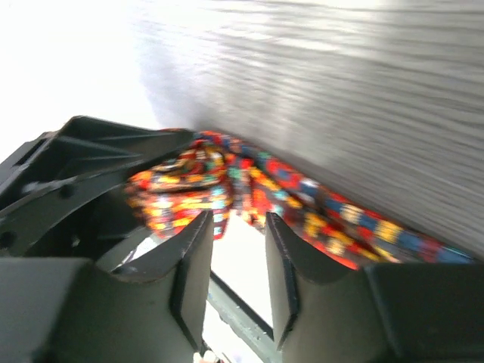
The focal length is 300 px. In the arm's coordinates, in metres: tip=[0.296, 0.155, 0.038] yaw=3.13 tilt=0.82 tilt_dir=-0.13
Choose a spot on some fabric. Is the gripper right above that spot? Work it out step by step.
Fabric: at (224, 174)
Where the gripper would land: (265, 196)
Error right in the image ~ -0.025 m
Error up in the image ~ 0.005 m
Image right, in the arm's axes = (cos(yaw), sin(yaw)) = (cos(3.13), sin(3.13)) = (-1.000, 0.012)
Image up, in the arm's axes = (-sin(yaw), cos(yaw)) = (-0.012, -1.000)
Move = error right * image right + error up * image up = -0.025 * (-1.000, 0.012) + 0.005 * (-0.012, -1.000) = (0.025, -0.005) m
Target = tip + move = (0.296, 0.155) + (0.025, -0.005) = (0.321, 0.150) m
Distance to move = sqrt(0.025**2 + (-0.005)**2) = 0.025 m
Lined up (within 0.02 m)? 0.025 >= 0.02, so no
